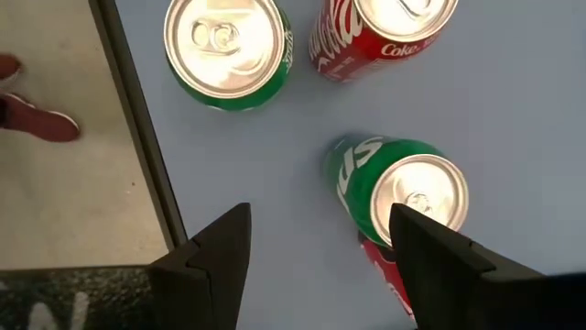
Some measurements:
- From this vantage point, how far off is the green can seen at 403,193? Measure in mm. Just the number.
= 156
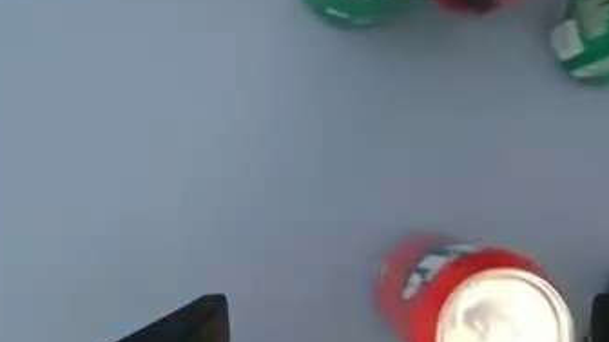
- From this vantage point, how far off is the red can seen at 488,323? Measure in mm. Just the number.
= 209
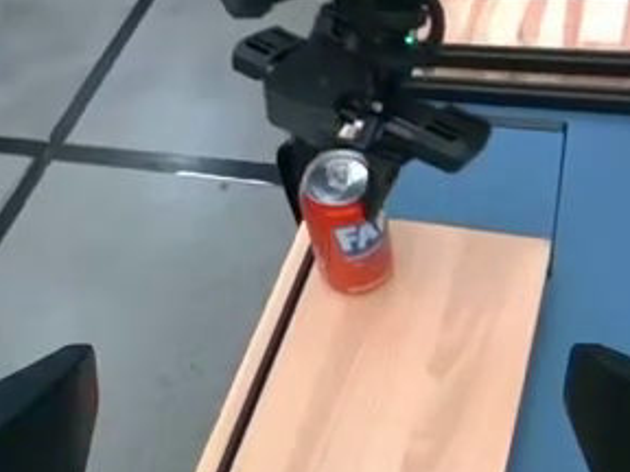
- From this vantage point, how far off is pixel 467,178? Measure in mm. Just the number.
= 729
